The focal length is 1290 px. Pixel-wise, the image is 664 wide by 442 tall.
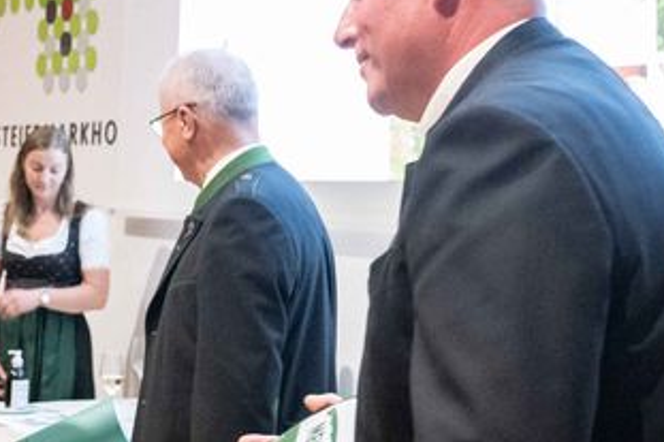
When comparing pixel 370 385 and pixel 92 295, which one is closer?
pixel 370 385

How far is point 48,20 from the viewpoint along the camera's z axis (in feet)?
17.8

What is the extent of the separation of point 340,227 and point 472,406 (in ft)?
7.77

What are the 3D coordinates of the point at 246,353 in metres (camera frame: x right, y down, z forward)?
(-0.16, 0.25, 2.46)

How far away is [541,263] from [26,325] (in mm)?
3686

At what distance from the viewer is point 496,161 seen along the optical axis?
1202mm

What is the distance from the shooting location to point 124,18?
4647 mm

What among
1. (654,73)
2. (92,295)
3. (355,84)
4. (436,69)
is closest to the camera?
(436,69)

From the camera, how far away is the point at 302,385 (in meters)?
2.66

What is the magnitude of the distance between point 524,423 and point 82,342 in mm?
3736

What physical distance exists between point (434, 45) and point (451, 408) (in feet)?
1.52

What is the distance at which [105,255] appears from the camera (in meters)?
4.65

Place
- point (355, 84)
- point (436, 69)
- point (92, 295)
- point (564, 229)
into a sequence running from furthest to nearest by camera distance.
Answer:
point (92, 295)
point (355, 84)
point (436, 69)
point (564, 229)

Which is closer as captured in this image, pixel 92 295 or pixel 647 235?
pixel 647 235

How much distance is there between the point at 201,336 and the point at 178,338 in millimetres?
135

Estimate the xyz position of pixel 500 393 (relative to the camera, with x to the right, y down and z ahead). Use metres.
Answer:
(0.14, 0.15, 1.14)

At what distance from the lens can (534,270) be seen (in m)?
1.16

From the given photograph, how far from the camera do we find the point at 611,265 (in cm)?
120

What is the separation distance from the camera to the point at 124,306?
4.78 metres

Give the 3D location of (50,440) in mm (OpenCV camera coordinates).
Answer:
(-317, 246, 1458)

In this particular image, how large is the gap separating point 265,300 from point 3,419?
74 centimetres

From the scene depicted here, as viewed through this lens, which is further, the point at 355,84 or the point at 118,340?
the point at 118,340

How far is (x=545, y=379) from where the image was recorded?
1143mm
